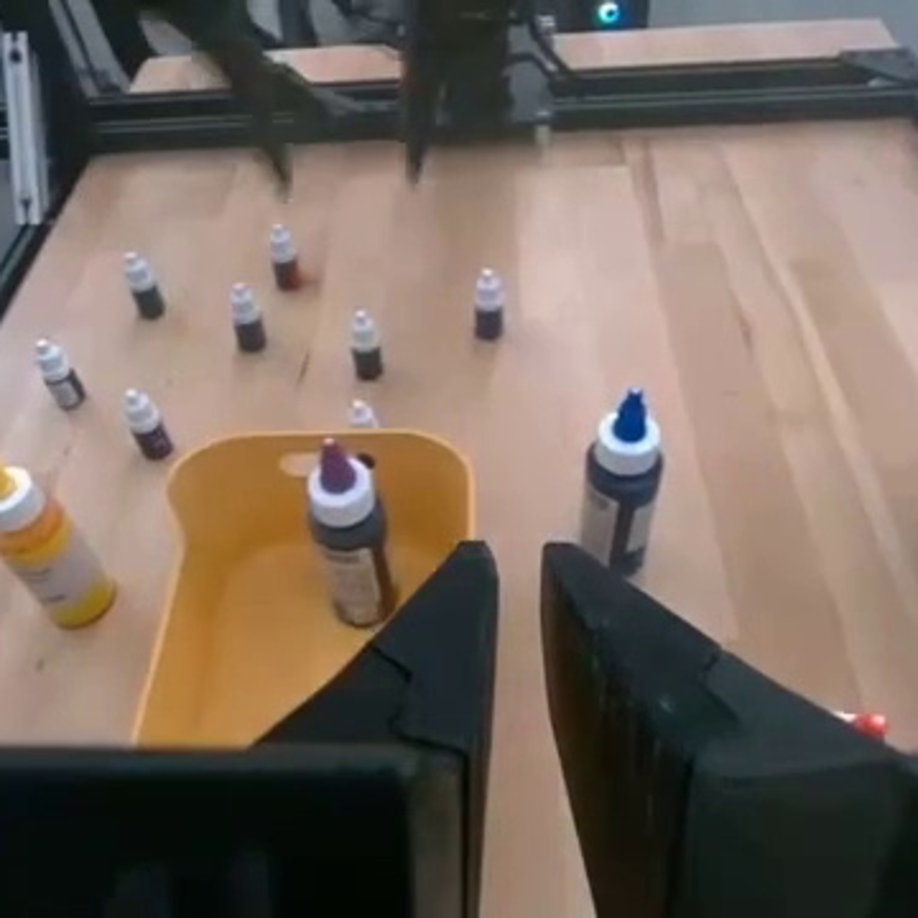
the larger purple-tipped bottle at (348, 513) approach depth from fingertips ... 22 centimeters
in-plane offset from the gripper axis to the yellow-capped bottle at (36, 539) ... 19 centimeters to the left / 11 centimeters down
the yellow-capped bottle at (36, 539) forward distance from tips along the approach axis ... 24 centimeters
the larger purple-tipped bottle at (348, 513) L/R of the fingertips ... left
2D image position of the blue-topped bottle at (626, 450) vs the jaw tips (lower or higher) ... higher
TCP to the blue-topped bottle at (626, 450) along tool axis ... 24 centimeters
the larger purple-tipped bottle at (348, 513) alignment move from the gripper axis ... 5 centimeters to the left / 9 centimeters down
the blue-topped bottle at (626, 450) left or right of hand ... right
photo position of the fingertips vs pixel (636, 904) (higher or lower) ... higher
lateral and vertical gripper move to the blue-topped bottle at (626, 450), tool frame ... 7 centimeters to the right / 7 centimeters down
